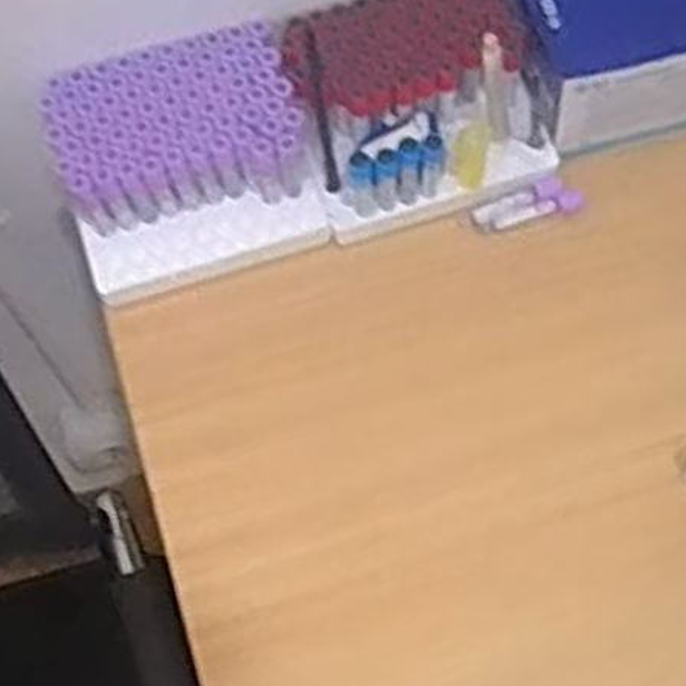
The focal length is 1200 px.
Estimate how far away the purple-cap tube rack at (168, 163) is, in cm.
84.8
